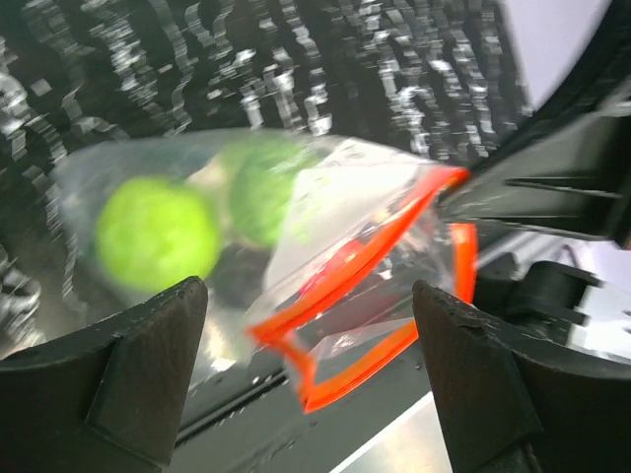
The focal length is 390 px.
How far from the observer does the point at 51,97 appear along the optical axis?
316 millimetres

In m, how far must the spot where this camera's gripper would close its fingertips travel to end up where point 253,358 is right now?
0.271

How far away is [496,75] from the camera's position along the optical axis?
22.99 inches

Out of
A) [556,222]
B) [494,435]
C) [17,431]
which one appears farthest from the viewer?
[556,222]

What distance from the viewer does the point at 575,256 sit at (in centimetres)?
66.4

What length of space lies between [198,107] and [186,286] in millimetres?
290

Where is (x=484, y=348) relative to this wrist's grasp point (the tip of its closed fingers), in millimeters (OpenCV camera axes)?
(41, 6, -61)

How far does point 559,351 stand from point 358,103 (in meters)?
0.421

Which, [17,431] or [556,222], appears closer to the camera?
[17,431]

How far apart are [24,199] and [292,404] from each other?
1.019 ft

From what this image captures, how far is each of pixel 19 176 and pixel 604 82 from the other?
0.388 metres

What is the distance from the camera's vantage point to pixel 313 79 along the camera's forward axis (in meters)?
0.433

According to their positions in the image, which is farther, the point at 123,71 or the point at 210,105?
the point at 210,105

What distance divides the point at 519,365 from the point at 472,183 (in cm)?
12.9

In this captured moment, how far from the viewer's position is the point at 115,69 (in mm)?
340

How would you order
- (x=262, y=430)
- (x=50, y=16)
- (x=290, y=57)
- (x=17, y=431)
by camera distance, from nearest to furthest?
(x=17, y=431)
(x=50, y=16)
(x=262, y=430)
(x=290, y=57)

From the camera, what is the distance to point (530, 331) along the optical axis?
41.9 cm

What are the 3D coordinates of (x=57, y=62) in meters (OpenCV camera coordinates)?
(-0.218, -0.149, 0.319)

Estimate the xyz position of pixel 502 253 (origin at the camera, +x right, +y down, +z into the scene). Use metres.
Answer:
(0.275, 0.020, 0.567)

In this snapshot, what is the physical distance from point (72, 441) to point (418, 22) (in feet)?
1.908

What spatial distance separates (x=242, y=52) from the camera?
39.5cm

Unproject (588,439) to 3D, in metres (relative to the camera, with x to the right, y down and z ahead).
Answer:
(0.041, 0.030, 0.057)

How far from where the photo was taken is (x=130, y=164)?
34.1cm

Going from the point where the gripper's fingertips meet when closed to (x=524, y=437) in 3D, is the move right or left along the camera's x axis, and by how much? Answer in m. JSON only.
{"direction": "right", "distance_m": 0.041}

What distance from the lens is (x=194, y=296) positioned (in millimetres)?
134

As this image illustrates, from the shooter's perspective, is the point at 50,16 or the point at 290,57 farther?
the point at 290,57

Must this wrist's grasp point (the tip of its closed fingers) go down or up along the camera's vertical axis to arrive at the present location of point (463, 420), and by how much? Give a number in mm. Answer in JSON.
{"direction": "down", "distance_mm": 28}
